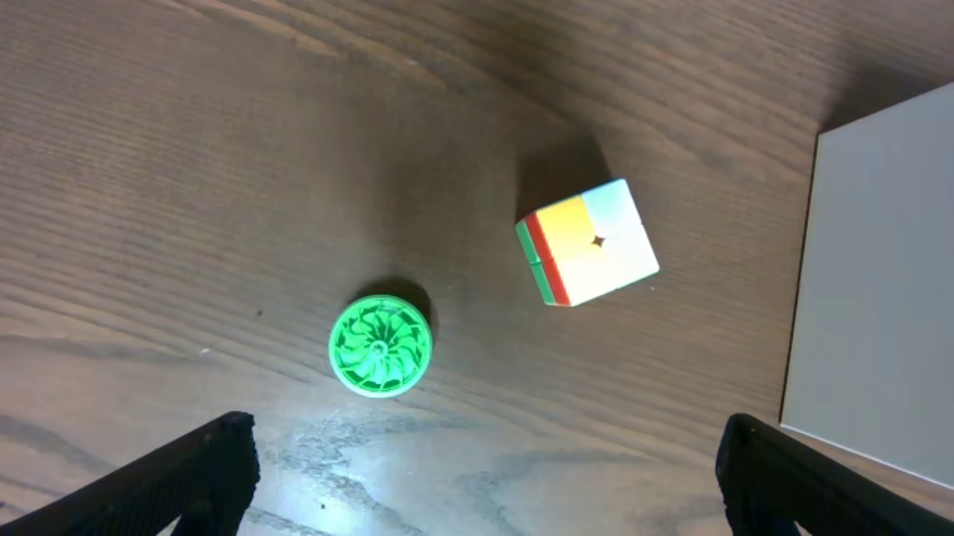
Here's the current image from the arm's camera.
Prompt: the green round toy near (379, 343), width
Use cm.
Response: 5.0 cm.

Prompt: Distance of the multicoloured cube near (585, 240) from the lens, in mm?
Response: 232 mm.

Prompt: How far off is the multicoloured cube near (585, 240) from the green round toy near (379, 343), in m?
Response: 0.113 m.

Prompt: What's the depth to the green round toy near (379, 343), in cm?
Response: 24.1 cm.

